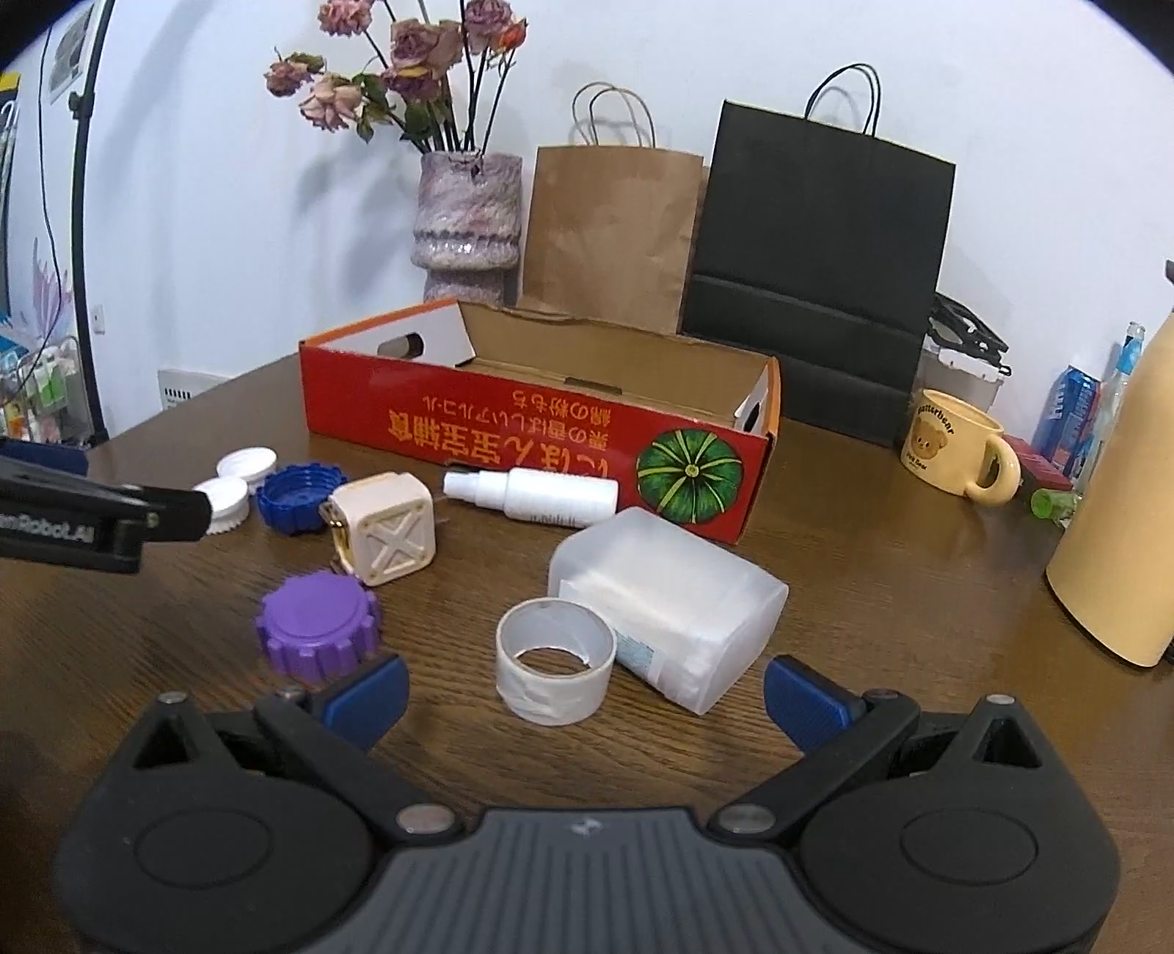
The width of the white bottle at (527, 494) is 2.8 centimeters.
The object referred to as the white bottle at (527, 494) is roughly 9.8 centimeters long.
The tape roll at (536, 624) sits 21.8 centimeters from the camera.
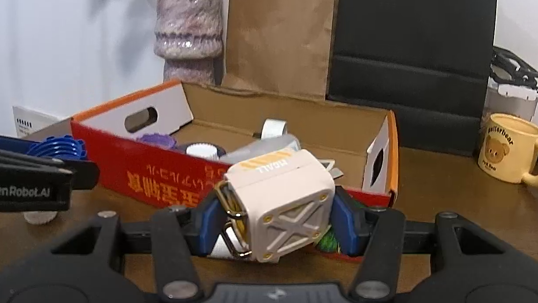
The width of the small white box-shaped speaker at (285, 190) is 3.6 centimeters.
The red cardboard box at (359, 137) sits 44.7 centimeters from the camera.
